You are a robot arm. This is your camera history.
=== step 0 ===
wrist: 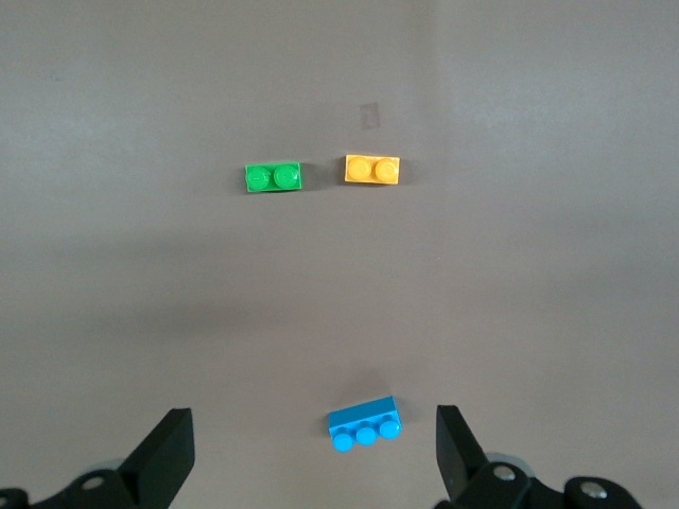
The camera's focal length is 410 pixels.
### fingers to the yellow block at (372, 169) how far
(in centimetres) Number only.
35.6

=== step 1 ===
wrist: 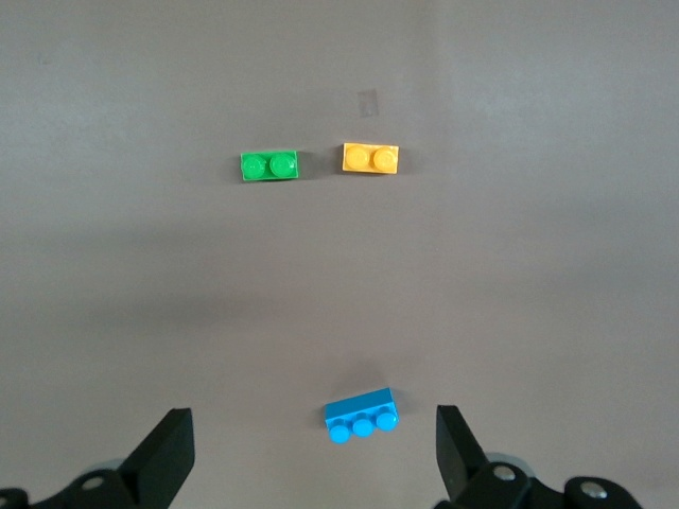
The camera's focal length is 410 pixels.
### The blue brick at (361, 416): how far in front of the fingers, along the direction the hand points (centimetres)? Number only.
35.9

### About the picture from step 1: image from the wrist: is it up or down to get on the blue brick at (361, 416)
down

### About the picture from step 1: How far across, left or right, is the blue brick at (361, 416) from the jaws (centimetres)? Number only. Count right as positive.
3.4

